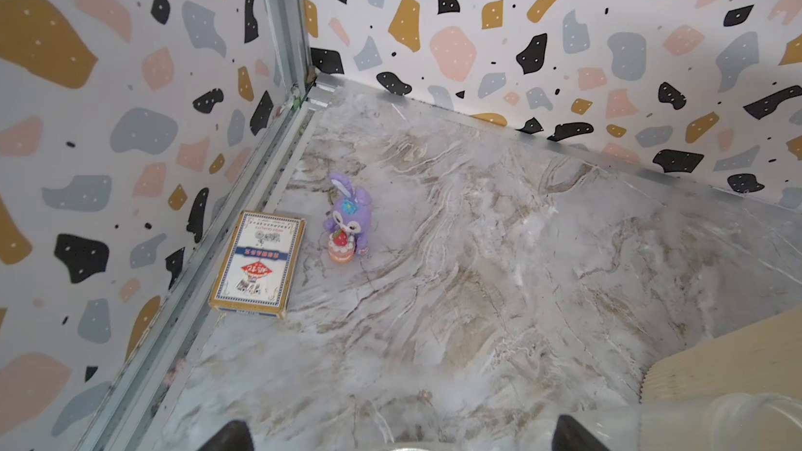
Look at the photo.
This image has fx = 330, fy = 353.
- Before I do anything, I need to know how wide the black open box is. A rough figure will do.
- Not in the image
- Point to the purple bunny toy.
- (346, 222)
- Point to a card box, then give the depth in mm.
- (259, 261), 288mm
